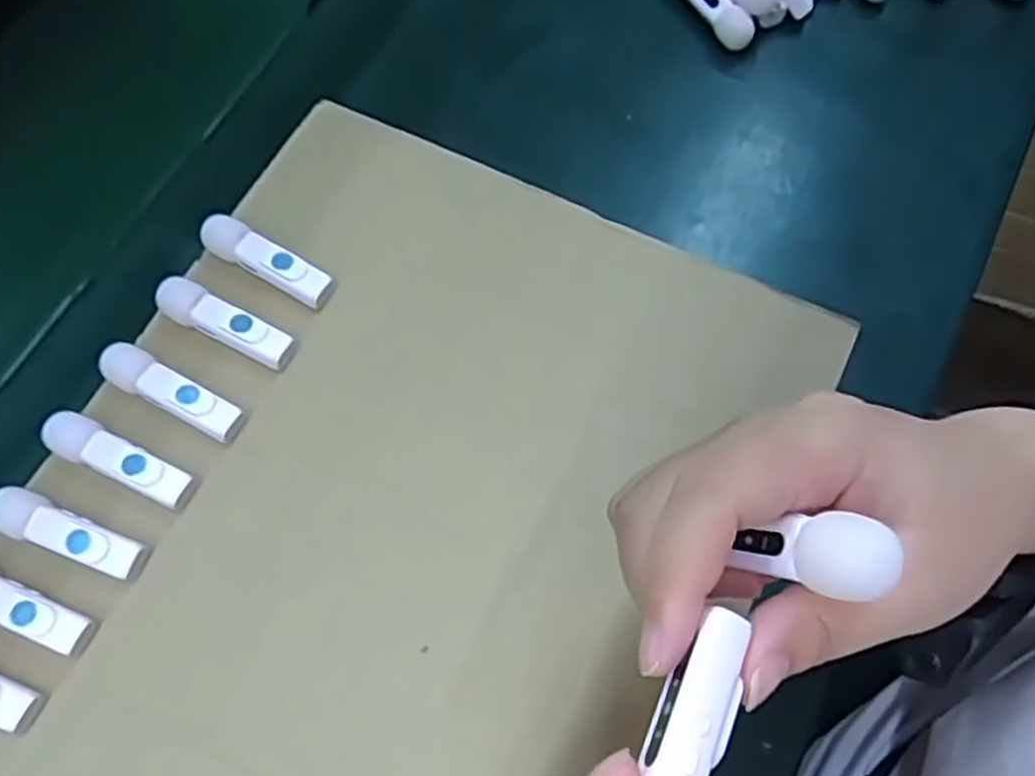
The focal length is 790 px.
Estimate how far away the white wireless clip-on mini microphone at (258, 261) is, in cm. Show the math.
Edge pixels: (202, 225), (328, 294)
Actual span across the view ≈ 6.7 cm
Span in the image = √((328 - 202)² + (294 - 225)²) = 144 px
Distance from the camera = focal length · actual span / span in the image = 790 · 6.7 / 144 = 36.8 cm
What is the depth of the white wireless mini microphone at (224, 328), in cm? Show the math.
Edge pixels: (158, 287), (288, 359)
Actual span across the view ≈ 6.7 cm
Span in the image = √((288 - 158)² + (359 - 287)²) = 149 px
Distance from the camera = focal length · actual span / span in the image = 790 · 6.7 / 149 = 35.5 cm
